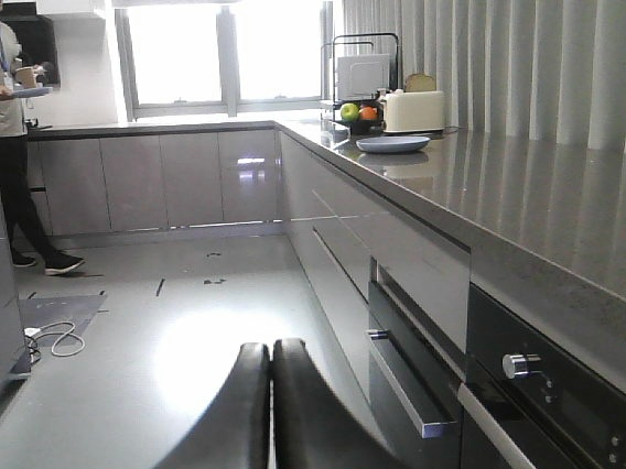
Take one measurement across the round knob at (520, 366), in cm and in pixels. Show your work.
True size ≈ 4.4 cm
Edge pixels: (503, 366), (538, 366)
Size in the image = 538 - 503 = 35 px
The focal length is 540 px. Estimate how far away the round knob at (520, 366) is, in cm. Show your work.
Depth = focal length × true size / size in the image = 540 × 4.4 / 35 = 67.9 cm
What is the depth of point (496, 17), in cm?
189.4
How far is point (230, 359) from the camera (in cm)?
214.7
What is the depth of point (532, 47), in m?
1.77
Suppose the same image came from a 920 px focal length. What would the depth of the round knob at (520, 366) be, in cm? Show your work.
Depth = focal length × true size / size in the image = 920 × 4.4 / 35 = 115.7 cm
